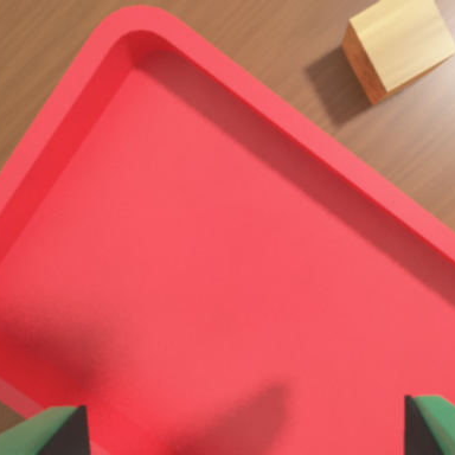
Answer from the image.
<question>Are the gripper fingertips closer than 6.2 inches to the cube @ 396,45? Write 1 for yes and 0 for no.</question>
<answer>1</answer>
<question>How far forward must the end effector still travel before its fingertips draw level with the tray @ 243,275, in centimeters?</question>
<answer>Around 5.5 centimeters forward.</answer>
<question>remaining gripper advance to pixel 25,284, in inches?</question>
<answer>Something like 2.2 inches.</answer>
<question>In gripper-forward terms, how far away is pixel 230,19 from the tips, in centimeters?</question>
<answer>Roughly 5.9 centimeters.</answer>
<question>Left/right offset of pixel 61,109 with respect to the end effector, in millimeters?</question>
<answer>55 millimeters to the left or so.</answer>
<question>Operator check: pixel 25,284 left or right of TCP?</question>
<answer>left</answer>
